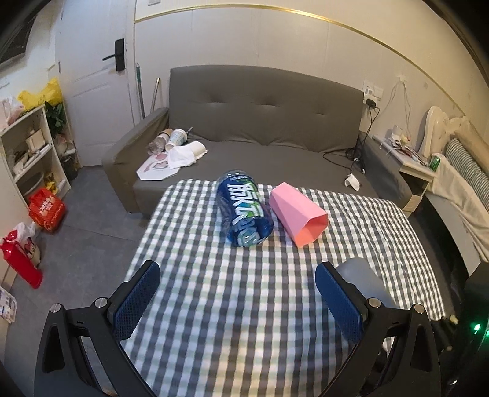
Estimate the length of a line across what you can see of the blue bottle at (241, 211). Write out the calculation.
Actual span ≈ 11.9 cm
Edge pixels: (224, 174), (257, 243)
Apparent span = sqrt((257 - 224)^2 + (243 - 174)^2) = 76 px
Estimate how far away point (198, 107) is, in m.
0.939
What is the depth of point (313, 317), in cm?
19.7
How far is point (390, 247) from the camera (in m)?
0.275
